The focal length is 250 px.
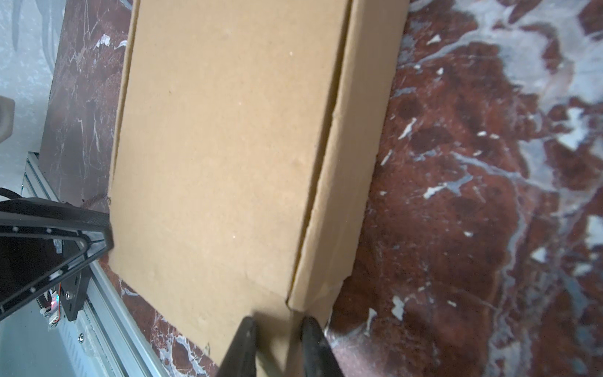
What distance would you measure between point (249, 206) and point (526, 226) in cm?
9.9

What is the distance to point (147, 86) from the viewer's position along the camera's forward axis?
0.433 feet

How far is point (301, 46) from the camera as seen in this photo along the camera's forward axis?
0.275 ft

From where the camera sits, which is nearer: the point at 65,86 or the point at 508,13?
the point at 508,13

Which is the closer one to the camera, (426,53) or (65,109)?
(426,53)

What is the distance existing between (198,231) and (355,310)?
82 mm

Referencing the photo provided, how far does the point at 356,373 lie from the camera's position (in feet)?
0.398

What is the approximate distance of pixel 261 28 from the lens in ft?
0.302

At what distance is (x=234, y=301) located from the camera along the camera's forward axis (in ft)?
0.318

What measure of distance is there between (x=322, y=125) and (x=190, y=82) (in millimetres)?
73

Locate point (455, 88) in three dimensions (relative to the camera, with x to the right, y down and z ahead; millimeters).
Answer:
(63, -39, 109)

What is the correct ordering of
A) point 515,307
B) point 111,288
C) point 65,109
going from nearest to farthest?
point 515,307 → point 111,288 → point 65,109

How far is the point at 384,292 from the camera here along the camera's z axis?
0.118 meters

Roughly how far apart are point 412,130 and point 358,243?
0.054 meters

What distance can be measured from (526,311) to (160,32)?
19.6 cm

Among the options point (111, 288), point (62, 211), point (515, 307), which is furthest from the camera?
point (111, 288)

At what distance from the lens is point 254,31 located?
9.3 centimetres

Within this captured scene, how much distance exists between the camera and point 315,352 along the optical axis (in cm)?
7.5

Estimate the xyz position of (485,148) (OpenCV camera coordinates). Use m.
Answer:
(0.070, -0.014, 0.103)

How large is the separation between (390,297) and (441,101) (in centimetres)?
8.3

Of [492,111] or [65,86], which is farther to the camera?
[65,86]

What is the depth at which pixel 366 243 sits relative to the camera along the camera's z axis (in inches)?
4.84

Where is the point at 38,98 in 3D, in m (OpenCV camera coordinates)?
(-0.548, -0.176, 0.459)
